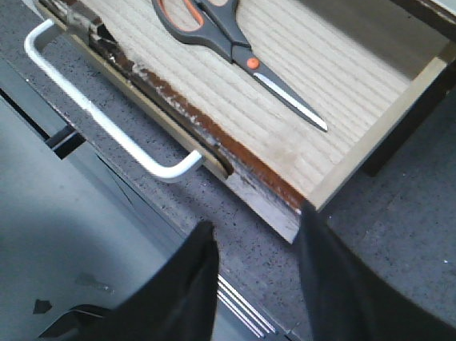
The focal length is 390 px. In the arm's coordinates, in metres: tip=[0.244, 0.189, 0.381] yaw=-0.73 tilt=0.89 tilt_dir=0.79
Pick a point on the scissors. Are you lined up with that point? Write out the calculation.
Scissors: pixel (220, 26)
Spot straight below the gripper: (250, 312)
Offset right in the picture ≈ -0.023 m
Offset up in the picture ≈ 0.215 m
Picture right, in the arm's axes = (cos(yaw), sin(yaw)) = (cos(-0.73), sin(-0.73)) = (0.745, -0.667)
Picture up, in the arm's axes = (-sin(yaw), cos(yaw)) = (0.667, 0.745)
Move = offset right × picture right + offset up × picture up = -0.023 × (0.745, -0.667) + 0.215 × (0.667, 0.745) = (0.126, 0.176) m
New position = tip + move = (0.244, 0.189) + (0.126, 0.176) = (0.370, 0.365) m
Distance to move = √(0.126² + 0.176²) = 0.216 m
Lined up (within 0.02 m)? 0.216 ≥ 0.02, so no
